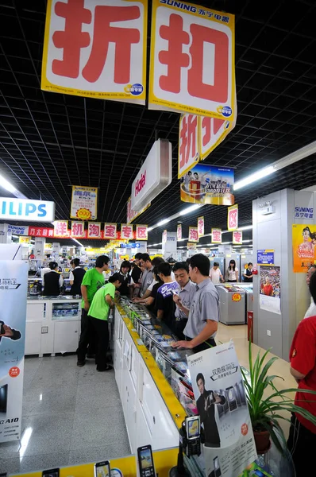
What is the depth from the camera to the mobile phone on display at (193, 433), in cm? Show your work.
Edge pixels: (192, 416), (193, 455)
True size across the line of sight ~ 13.1 cm
Size in the image = sqrt((193 - 192)**2 + (455 - 416)**2) = 39 px
Focal length ~ 260 px
Depth = focal length * true size / size in the image = 260 * 13.1 / 39 = 87.3 cm
